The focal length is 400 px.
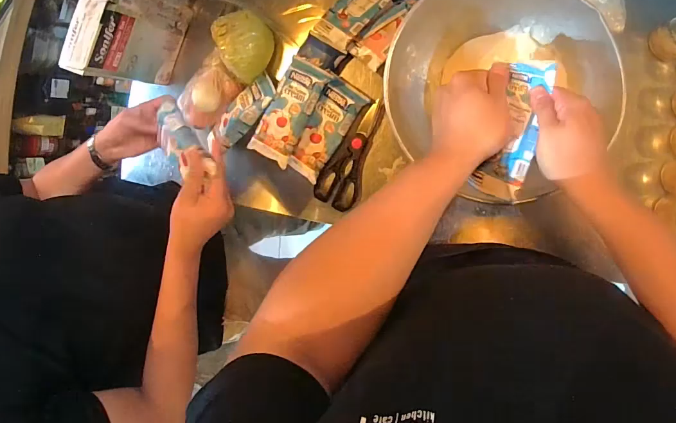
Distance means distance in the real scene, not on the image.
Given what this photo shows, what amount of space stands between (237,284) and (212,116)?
31.7cm

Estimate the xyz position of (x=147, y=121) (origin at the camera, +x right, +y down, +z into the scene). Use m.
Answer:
(-0.298, -0.138, 0.549)

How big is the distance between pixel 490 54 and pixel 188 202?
48.3 centimetres

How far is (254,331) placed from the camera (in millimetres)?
338

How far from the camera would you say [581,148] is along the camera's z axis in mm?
331

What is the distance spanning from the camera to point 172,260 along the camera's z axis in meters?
0.488

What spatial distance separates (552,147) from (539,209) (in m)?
0.251

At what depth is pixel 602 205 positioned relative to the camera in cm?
31.6

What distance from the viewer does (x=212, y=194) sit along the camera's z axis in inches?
19.35

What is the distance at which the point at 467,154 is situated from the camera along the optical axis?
0.382 meters

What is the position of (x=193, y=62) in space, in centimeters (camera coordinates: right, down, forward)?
(-32.9, -32.1, 78.6)

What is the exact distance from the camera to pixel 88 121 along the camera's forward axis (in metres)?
1.630

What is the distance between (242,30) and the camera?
0.642 m

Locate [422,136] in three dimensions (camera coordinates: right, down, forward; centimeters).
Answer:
(11.6, -10.6, 54.4)

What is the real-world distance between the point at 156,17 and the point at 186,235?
18.83 inches

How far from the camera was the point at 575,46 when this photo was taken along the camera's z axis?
18.43 inches
